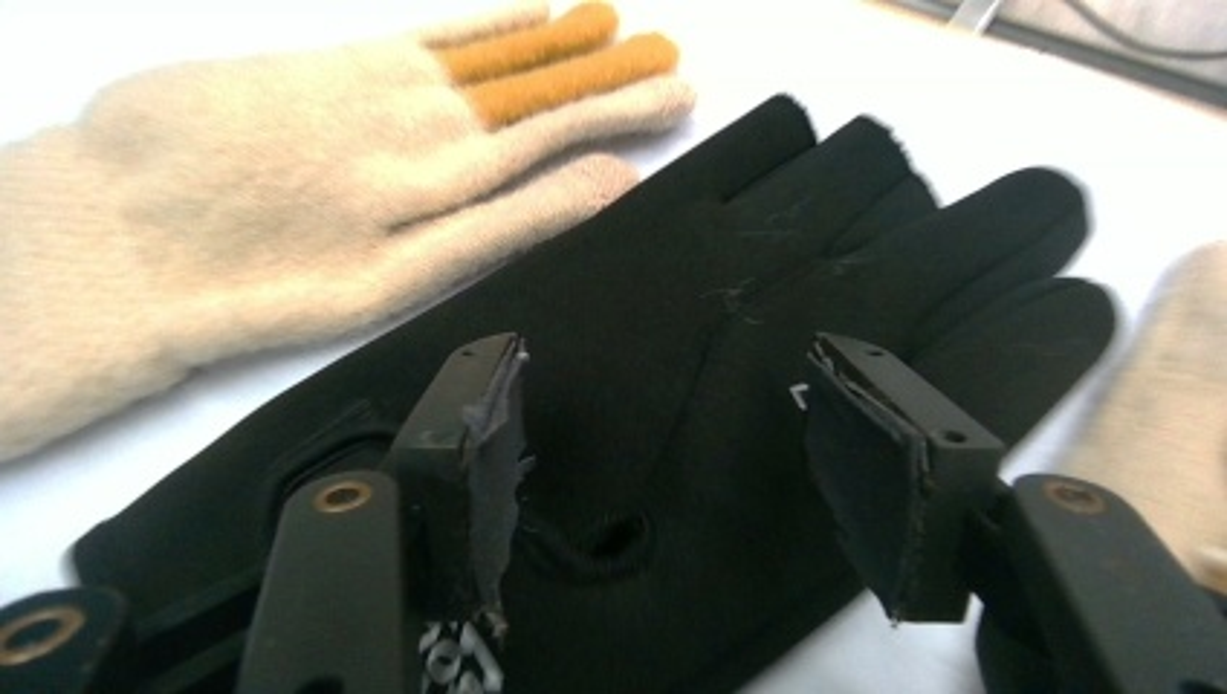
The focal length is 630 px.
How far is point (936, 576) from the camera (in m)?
0.070
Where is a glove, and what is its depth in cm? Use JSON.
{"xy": [270, 195], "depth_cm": 13.7}
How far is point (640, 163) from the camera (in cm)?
17.4
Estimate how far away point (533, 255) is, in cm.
14.9
